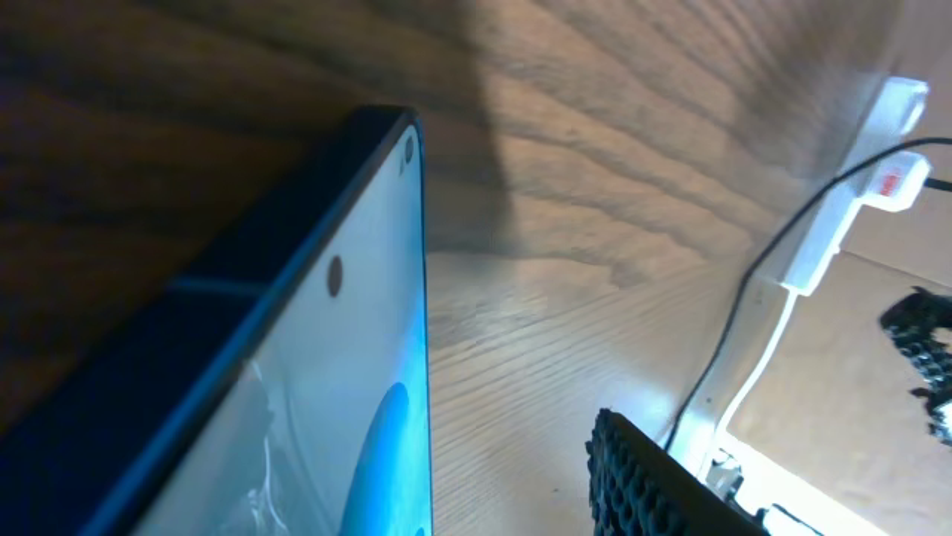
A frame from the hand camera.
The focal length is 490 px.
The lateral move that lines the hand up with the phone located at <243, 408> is 2 cm left.
